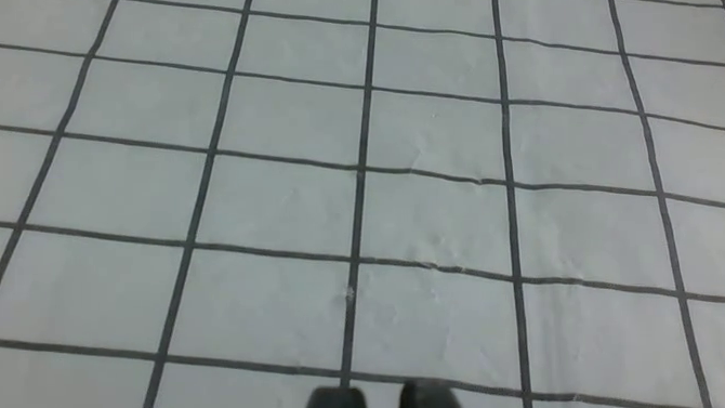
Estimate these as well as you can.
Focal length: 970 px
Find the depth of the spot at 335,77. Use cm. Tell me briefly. Measured from the camera, the spot at 335,77 is 34.4 centimetres away.
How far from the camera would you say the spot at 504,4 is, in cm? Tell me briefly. The spot at 504,4 has a depth from the camera of 38.8 centimetres.
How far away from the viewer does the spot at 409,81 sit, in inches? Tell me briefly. The distance between the lens and the spot at 409,81 is 13.6 inches.
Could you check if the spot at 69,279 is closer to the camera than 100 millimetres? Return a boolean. false
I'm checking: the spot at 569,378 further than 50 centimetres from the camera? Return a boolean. false
